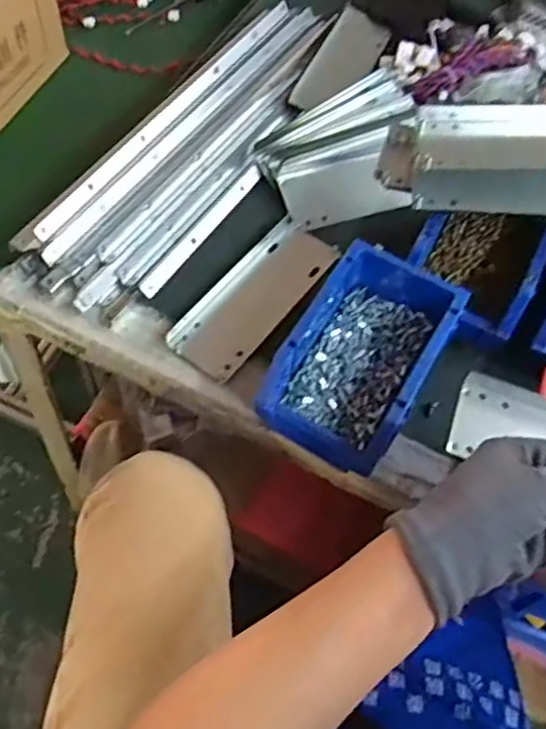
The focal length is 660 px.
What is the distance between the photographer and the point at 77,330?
1.804 feet

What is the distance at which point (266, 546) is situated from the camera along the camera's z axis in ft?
2.768

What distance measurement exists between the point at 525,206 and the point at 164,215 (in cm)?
30.8

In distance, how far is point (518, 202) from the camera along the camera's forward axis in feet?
1.728

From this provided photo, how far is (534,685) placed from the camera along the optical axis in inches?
31.62

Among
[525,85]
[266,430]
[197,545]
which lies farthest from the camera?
[525,85]

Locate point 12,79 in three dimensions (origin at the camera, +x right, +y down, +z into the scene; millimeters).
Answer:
(-313, -343, 747)

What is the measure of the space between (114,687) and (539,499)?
27.4cm

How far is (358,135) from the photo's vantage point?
0.645 meters

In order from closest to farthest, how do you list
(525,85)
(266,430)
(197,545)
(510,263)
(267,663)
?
(267,663) → (197,545) → (266,430) → (510,263) → (525,85)

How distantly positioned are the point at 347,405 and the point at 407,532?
167mm

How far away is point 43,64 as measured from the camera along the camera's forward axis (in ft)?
2.604

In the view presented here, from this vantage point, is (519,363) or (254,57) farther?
(254,57)

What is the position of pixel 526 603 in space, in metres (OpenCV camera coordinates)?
(0.250, 0.237, 0.700)

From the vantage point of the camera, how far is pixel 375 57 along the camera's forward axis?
2.500 feet

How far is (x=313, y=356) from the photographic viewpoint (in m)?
0.536

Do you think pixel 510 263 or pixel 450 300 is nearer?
pixel 450 300

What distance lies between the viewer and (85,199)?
0.579m

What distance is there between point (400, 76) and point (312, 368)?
368mm

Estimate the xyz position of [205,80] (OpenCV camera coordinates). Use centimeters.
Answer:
(-7.4, -31.0, 69.6)

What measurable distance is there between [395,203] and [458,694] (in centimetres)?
42.4

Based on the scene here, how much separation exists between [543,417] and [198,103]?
452 mm
